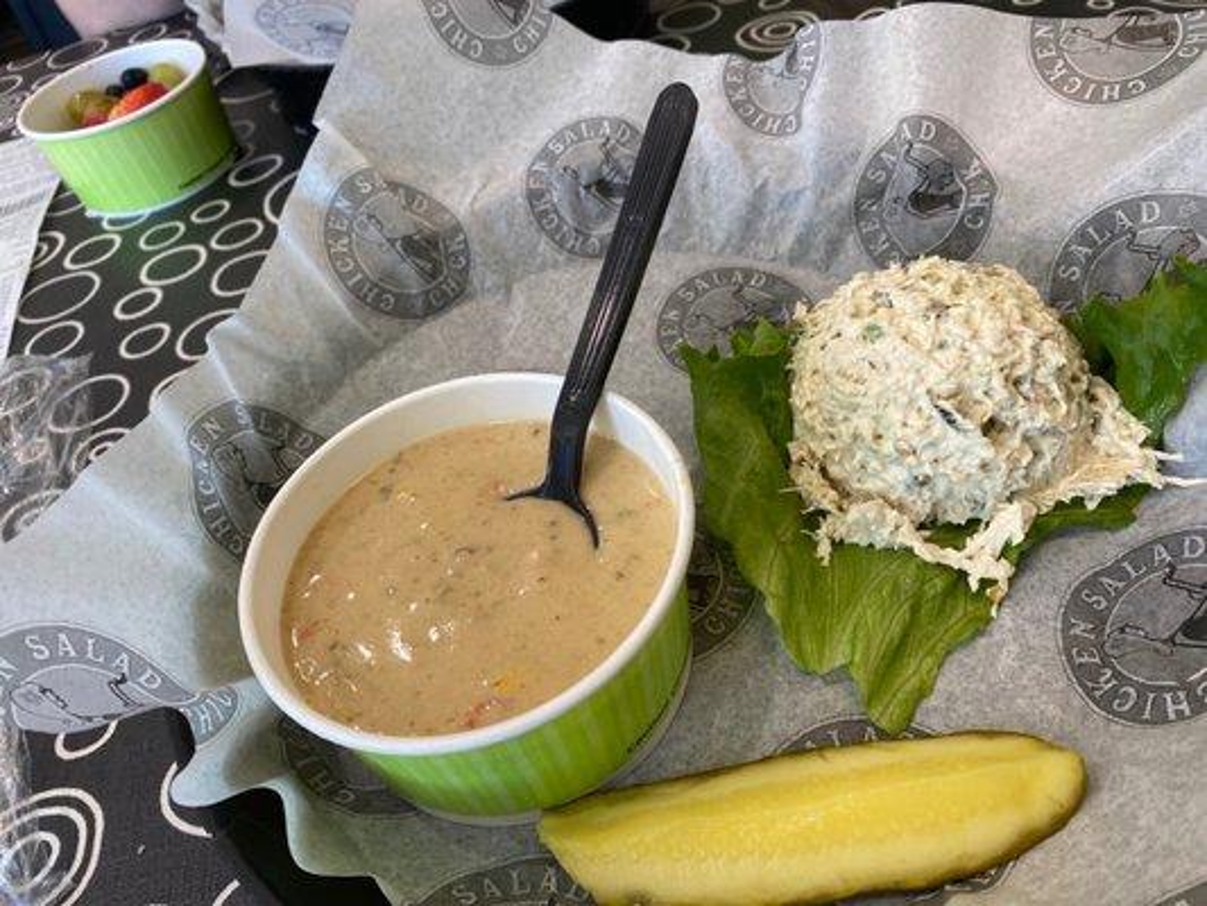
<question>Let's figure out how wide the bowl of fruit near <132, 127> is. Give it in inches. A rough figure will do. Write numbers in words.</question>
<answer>three inches</answer>
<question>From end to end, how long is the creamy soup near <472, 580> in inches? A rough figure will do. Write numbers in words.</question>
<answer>four inches</answer>
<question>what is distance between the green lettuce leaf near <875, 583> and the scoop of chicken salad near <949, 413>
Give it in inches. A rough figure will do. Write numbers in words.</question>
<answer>two inches</answer>
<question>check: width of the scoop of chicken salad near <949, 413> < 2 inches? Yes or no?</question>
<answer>no</answer>
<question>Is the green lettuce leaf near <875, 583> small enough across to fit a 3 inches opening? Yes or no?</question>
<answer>no</answer>
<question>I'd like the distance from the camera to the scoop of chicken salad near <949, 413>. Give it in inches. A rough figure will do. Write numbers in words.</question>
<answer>sixteen inches</answer>
